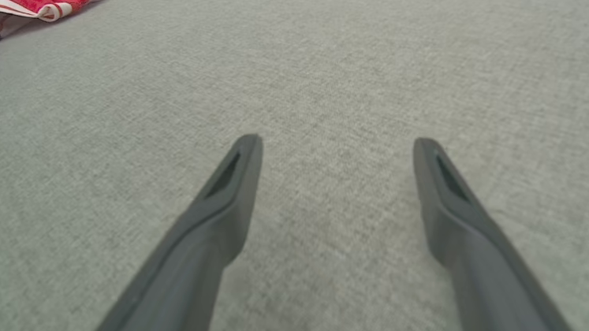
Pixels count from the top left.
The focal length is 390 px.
Compute the depth of the surface at [322, 291] in camera coordinates. Give it in millimetres. Answer: 93
Camera-to-surface at [329, 314] range? Give it in millimetres. Answer: 89
Find the distance between the surface at [479, 162] and the surface at [322, 291]. Give it in millimetres. Answer: 58
how far behind the surface at [479, 162], depth-wise, is the surface at [150, 174]? Give it in millimetres. Answer: 38
Tell me if the surface at [141, 24] is beyond 100 millimeters from the camera. Answer: Yes.
Along the viewing direction, how far away is the surface at [493, 97]? Give it in millimetres. Answer: 127
